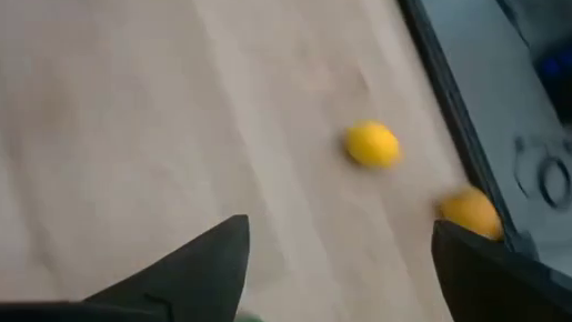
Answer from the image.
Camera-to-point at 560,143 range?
209.4 cm
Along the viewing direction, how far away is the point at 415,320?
41.0 cm
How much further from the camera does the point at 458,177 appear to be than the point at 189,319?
42.7 cm
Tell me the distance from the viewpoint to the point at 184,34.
39.5 cm
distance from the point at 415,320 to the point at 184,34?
41.5 cm
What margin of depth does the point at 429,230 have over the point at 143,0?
6.3 cm
